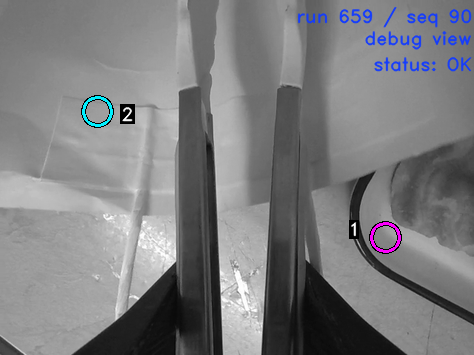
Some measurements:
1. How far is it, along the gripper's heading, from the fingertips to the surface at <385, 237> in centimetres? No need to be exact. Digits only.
8
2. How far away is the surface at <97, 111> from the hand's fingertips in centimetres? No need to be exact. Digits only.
17
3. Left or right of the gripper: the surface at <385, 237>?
right
